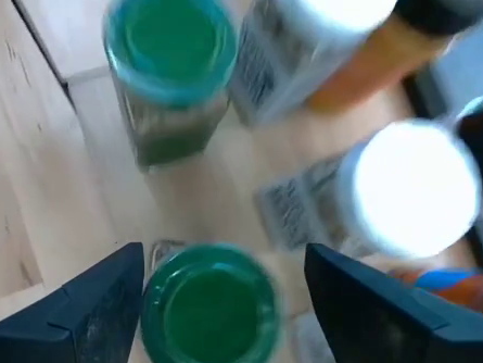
The white cap located at (x=414, y=190): which way does the green-capped jar located at (x=210, y=315) have to move to get there, right or left? -> right
which way does the green-capped jar located at (x=210, y=315) move in the image to get to the white cap located at (x=414, y=190), up or down? -> up
